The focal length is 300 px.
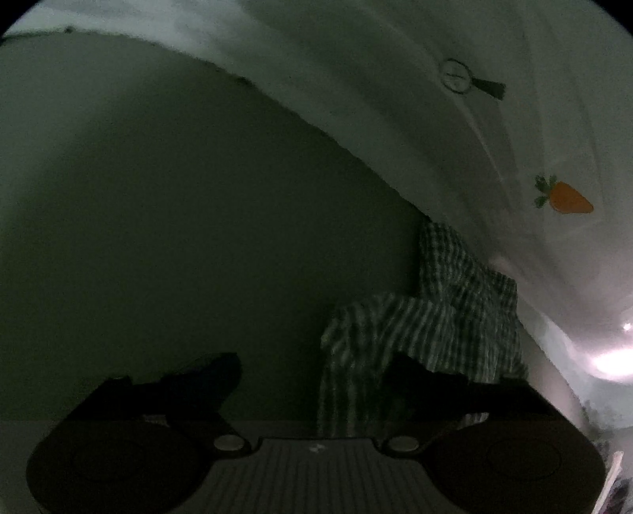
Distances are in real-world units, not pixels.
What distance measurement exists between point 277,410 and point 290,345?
0.04 metres

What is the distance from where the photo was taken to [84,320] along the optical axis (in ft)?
0.36

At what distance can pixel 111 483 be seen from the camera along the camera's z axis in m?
0.04

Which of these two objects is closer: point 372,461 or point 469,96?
point 372,461

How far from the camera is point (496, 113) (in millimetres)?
140

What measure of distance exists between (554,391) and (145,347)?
1.840 ft

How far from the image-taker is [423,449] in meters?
0.06

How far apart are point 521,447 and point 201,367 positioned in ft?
0.35

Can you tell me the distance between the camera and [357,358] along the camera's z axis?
6.74 inches

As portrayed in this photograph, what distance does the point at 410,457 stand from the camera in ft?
0.18

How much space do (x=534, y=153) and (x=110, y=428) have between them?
257 mm

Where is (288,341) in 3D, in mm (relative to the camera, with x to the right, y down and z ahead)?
(-15, 30, 163)

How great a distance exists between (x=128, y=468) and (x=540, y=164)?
257 mm

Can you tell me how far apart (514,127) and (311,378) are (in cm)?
20.7

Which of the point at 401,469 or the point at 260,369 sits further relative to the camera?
the point at 260,369

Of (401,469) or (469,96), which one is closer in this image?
(401,469)

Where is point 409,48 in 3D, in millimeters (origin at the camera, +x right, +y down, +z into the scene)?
(58, -147, 131)

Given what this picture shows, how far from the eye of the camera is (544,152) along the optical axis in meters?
0.14

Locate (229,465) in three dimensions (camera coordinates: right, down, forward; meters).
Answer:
(-0.018, 0.038, 0.053)

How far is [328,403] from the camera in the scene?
0.519ft

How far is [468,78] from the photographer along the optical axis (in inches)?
5.14

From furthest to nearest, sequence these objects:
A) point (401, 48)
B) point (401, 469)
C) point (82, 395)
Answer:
point (401, 48)
point (82, 395)
point (401, 469)

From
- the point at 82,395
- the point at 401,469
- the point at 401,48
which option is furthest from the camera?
the point at 401,48
